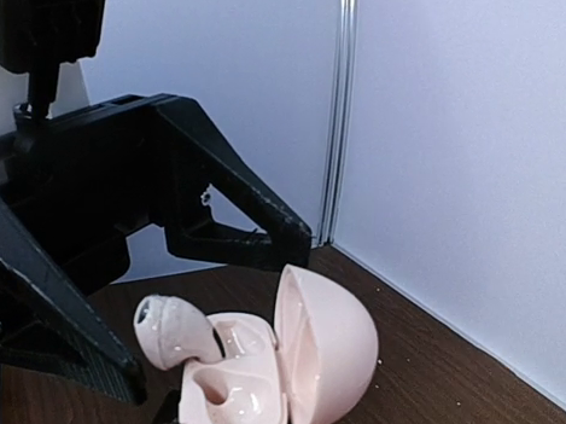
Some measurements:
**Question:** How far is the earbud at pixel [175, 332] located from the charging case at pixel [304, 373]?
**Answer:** Approx. 1.1 in

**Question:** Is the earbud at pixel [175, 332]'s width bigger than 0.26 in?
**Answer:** Yep

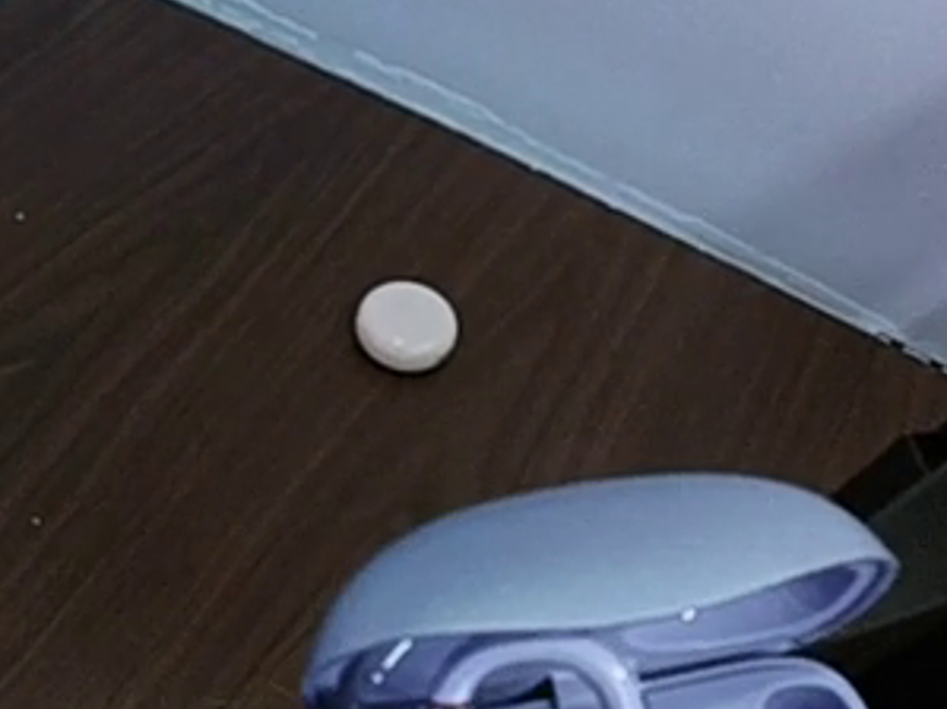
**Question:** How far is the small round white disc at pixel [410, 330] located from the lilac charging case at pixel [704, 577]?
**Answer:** Approx. 16.4 in

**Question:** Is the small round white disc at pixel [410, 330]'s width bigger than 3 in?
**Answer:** Nope

